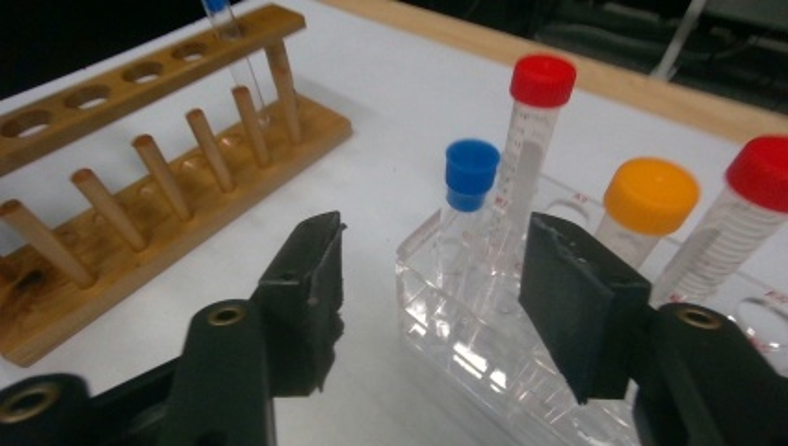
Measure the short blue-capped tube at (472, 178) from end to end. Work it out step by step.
Actual size ≈ 2.2 cm
Edges: (472, 140), (472, 210)
Size in the image = 210 − 140 = 70 px
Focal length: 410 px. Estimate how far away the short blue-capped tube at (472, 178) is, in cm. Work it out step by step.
Distance from the camera = focal length × actual size ÷ size in the image = 410 × 2.2 ÷ 70 = 12.9 cm
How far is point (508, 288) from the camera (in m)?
0.149
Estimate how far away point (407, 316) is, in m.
0.186
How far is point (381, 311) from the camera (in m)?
0.219
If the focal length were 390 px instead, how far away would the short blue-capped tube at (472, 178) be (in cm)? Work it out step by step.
Distance from the camera = focal length × actual size ÷ size in the image = 390 × 2.2 ÷ 70 = 12.3 cm
